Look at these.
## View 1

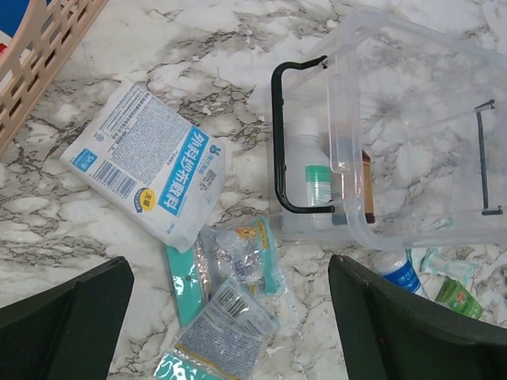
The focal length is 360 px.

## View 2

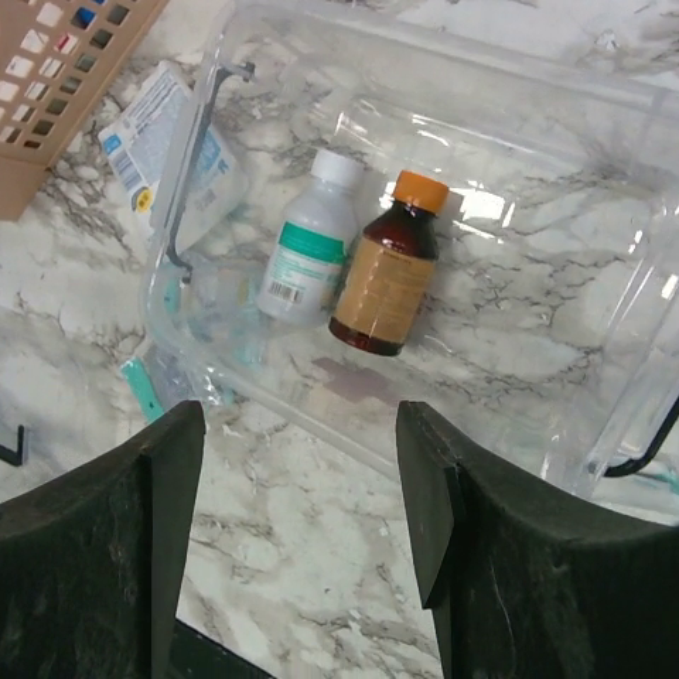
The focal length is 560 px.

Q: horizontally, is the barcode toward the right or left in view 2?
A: left
